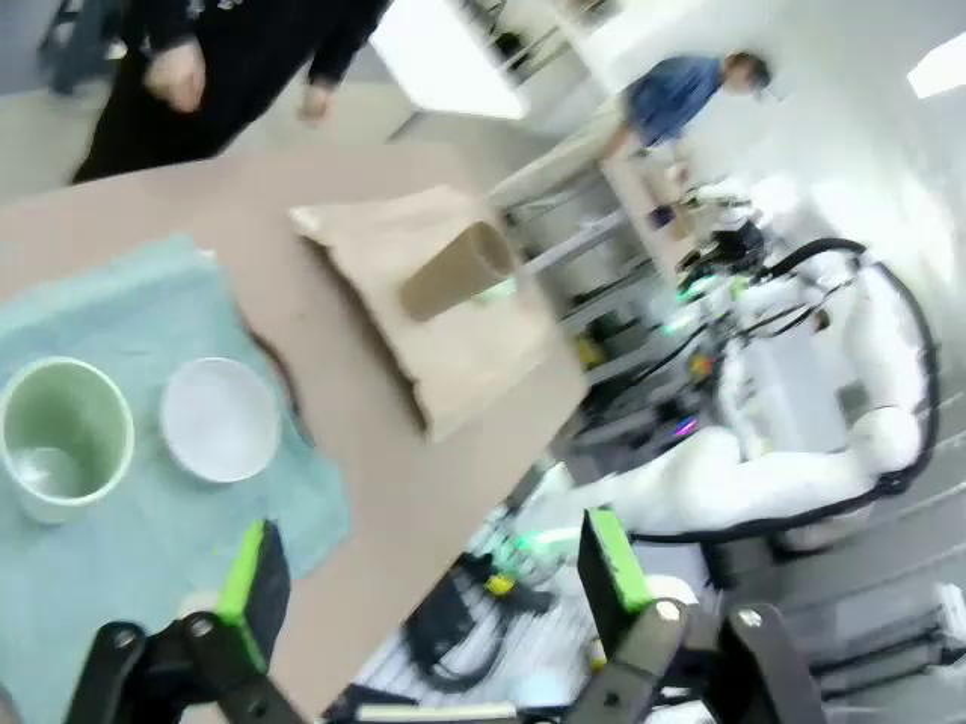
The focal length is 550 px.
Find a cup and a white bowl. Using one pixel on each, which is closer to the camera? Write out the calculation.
Cup: pixel (474, 263), depth ≈ 65.3 cm
White bowl: pixel (219, 411), depth ≈ 48.9 cm
Depths: 48.9 < 65.3
Closer to the camera: white bowl
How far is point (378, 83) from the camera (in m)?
2.670
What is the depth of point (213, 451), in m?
0.468
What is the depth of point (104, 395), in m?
0.289
